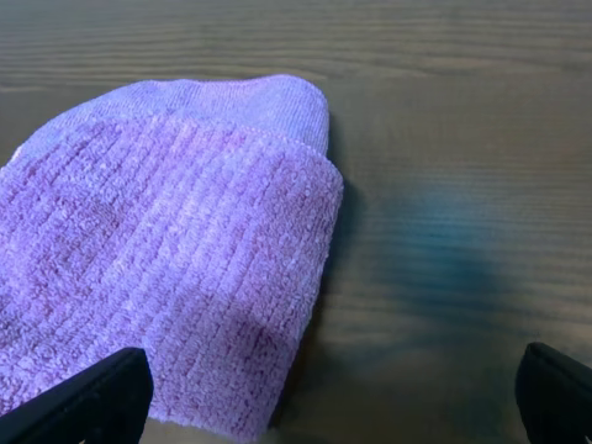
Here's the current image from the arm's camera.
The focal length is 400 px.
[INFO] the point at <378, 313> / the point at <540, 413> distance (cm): 11.3
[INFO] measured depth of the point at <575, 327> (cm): 16.9
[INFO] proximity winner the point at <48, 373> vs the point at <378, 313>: point at <48, 373>
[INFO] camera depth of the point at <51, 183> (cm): 17.2
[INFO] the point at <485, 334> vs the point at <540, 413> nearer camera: point at <540, 413>
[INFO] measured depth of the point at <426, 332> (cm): 18.0
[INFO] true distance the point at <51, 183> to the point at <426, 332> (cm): 17.4
